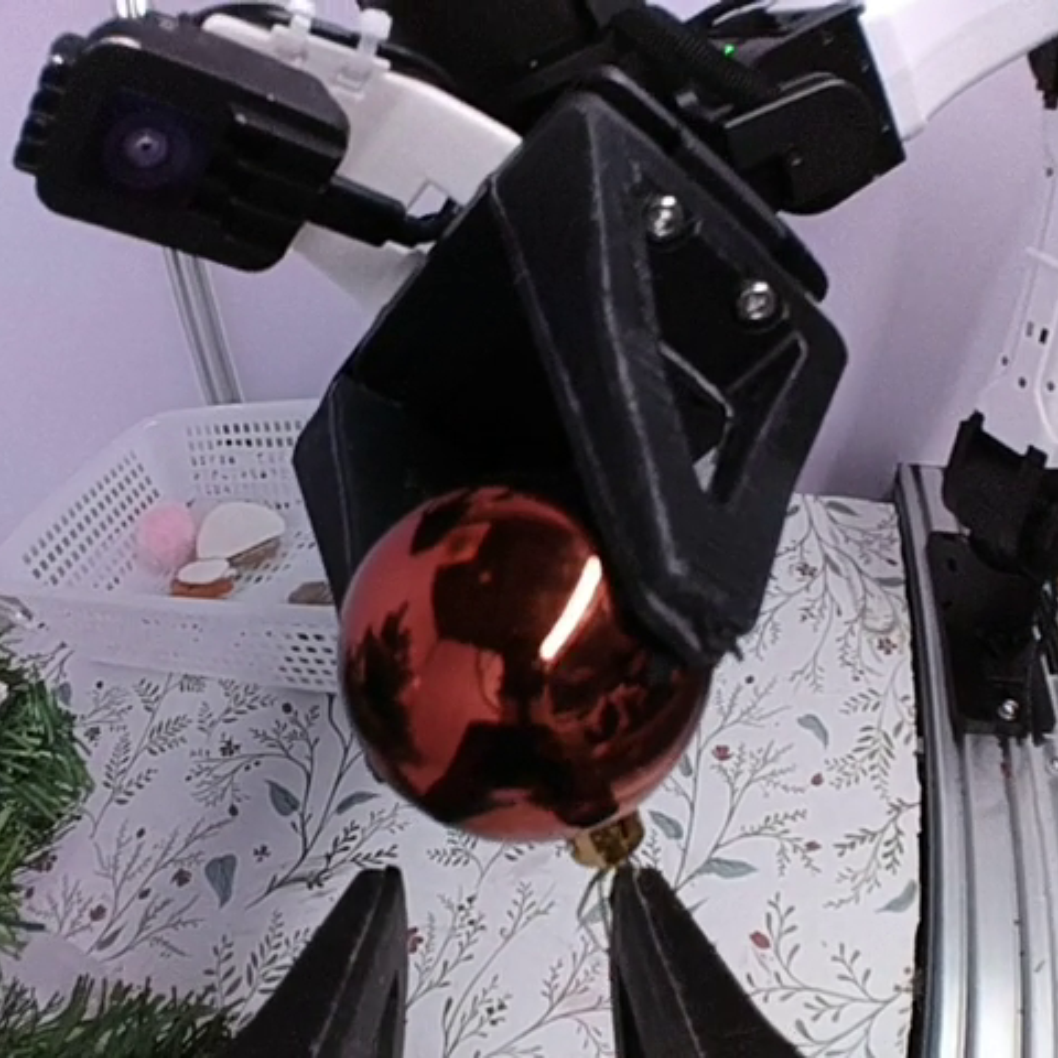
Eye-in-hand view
What would you say the width of the red ball is?
[A] 0.02 m [B] 0.04 m
B

What's the distance to the white basket from the camera position?
[A] 0.53 m [B] 2.47 m [C] 1.14 m
A

